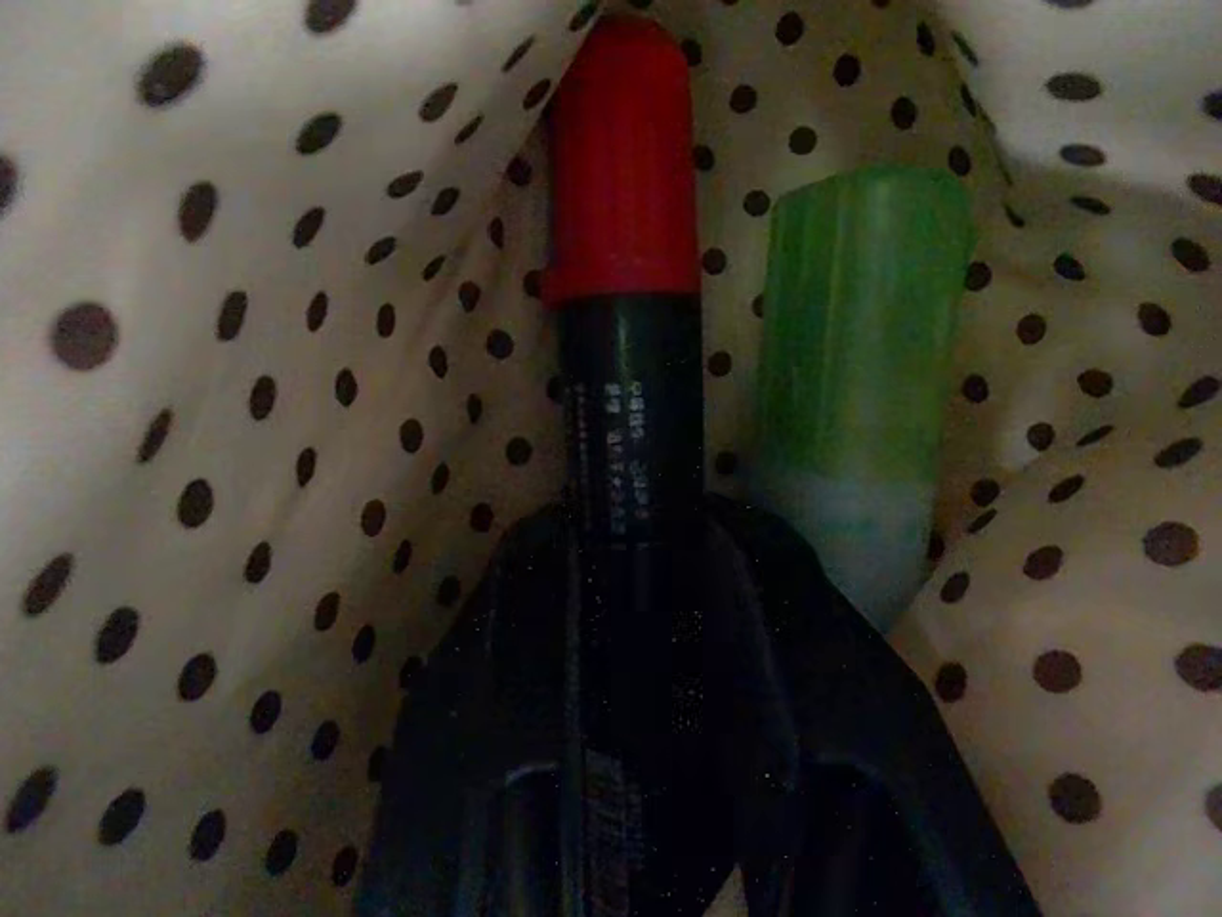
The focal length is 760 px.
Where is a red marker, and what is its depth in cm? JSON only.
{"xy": [623, 289], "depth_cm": 9.2}
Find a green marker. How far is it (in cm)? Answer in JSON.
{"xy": [858, 363], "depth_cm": 9.1}
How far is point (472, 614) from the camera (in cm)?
7.2
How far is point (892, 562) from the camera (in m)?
0.093
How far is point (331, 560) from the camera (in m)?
0.081
